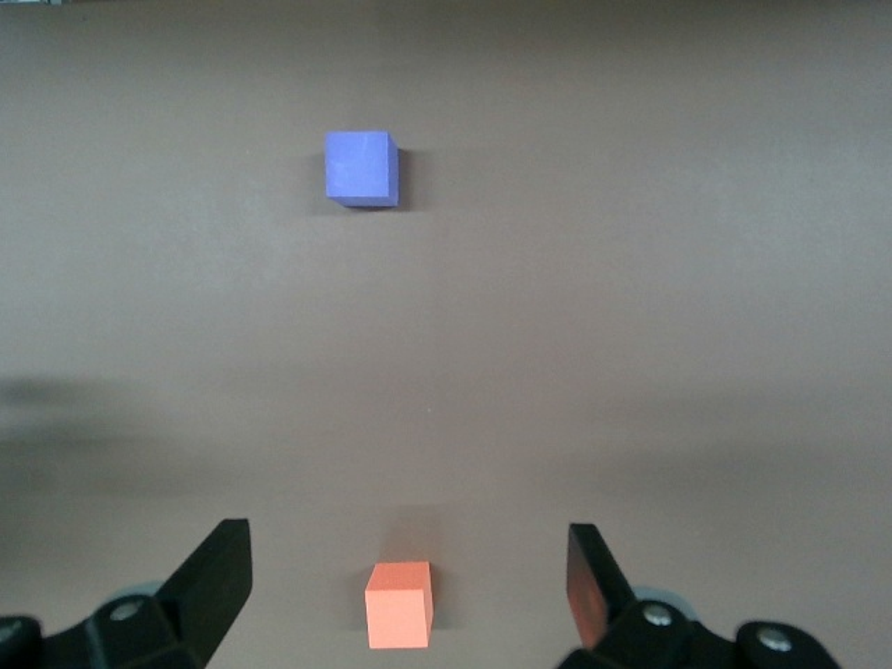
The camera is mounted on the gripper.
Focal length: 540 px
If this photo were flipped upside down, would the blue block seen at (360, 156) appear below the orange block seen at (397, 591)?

yes

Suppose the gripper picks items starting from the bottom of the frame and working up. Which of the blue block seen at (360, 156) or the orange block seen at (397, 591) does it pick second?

the blue block

